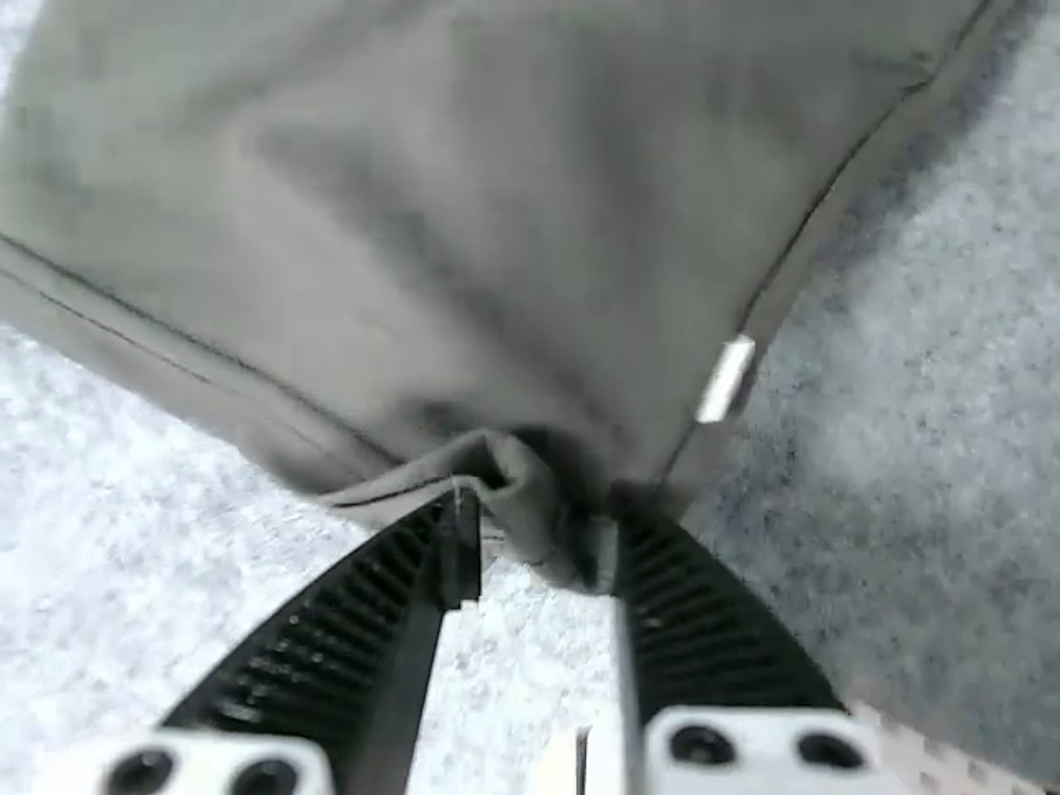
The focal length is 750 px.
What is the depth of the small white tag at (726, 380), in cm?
14.8
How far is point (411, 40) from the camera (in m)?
0.146
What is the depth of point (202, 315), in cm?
16.7
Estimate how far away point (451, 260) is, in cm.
15.1
